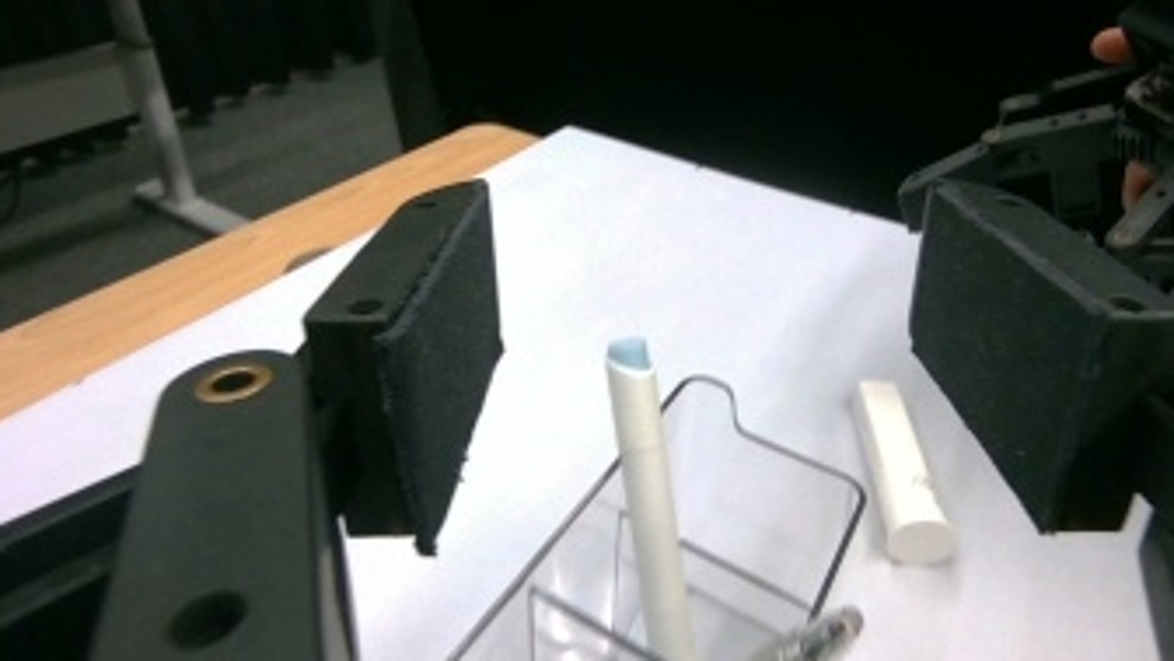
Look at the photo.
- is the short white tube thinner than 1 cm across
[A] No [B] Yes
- A
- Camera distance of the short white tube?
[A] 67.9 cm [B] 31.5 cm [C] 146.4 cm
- B
